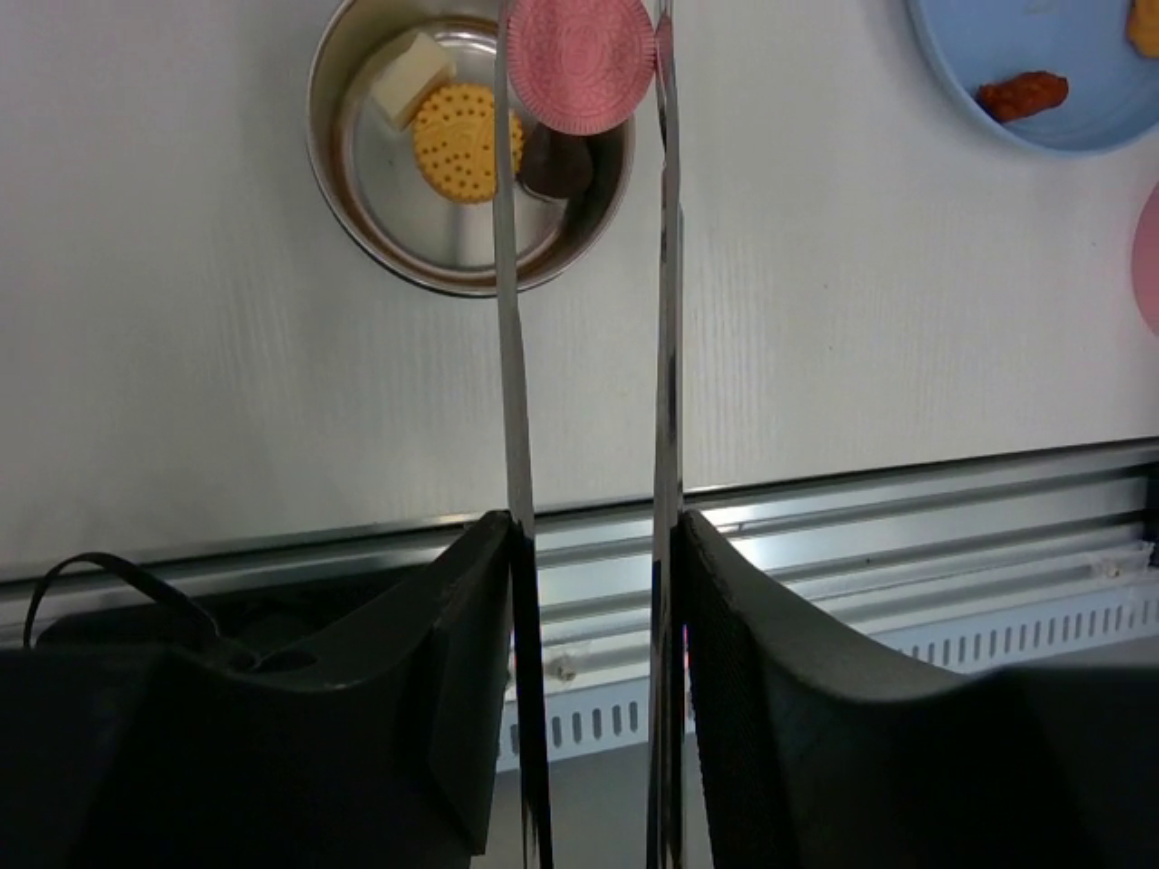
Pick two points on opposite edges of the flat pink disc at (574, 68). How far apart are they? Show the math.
Actual span ≈ 4.2 cm
Endpoints: (506, 68), (654, 68)
Span in the image = 654 − 506 = 148 px
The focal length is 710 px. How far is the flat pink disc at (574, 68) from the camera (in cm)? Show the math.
Depth = focal length × actual span ÷ span in the image = 710 × 4.2 ÷ 148 = 20.1 cm
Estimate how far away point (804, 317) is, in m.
0.36
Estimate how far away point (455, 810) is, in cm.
8.6
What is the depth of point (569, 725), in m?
0.37
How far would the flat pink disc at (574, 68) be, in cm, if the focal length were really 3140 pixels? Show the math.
Depth = focal length × actual span ÷ span in the image = 3140 × 4.2 ÷ 148 = 89.1 cm
